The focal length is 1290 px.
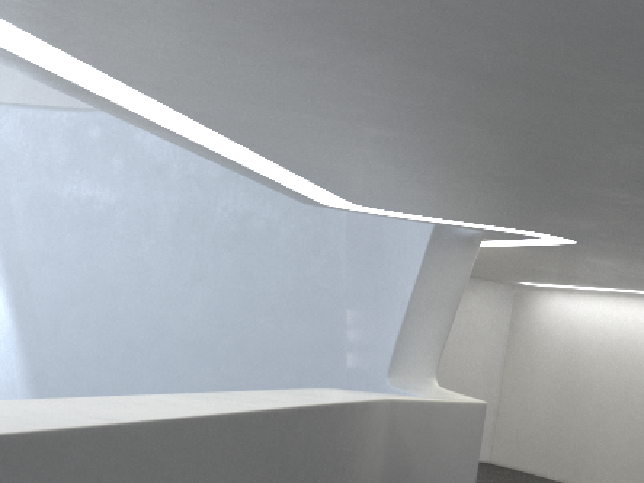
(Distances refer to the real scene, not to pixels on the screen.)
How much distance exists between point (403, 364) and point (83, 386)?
25.3 feet

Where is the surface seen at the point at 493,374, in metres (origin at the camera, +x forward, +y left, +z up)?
(27.16, -3.64, -2.82)

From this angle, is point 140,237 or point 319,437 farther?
point 140,237

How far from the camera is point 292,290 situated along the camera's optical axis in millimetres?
21542

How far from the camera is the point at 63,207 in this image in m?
24.8

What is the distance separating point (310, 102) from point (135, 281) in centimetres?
1557

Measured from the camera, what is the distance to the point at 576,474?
971 inches

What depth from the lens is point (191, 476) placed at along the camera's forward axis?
8928 millimetres

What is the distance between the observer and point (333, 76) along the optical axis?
752 centimetres

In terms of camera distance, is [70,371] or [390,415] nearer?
[390,415]

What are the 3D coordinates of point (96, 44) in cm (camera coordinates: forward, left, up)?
(757, 125, 109)

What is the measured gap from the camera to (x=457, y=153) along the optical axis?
965 cm

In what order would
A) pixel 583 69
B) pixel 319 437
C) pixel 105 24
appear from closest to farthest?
pixel 583 69 < pixel 105 24 < pixel 319 437

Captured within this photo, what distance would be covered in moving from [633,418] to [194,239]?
28.5 ft

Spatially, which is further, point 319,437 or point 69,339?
point 69,339

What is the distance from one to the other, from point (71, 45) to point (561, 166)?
150 inches

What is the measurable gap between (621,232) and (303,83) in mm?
7011

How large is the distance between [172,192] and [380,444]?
963 cm

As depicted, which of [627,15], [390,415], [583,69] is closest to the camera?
[627,15]

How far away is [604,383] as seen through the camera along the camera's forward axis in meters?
24.4

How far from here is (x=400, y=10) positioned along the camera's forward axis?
5892mm

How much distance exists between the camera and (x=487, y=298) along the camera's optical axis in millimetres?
27047

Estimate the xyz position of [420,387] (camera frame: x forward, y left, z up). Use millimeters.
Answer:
(18344, -1407, -2086)
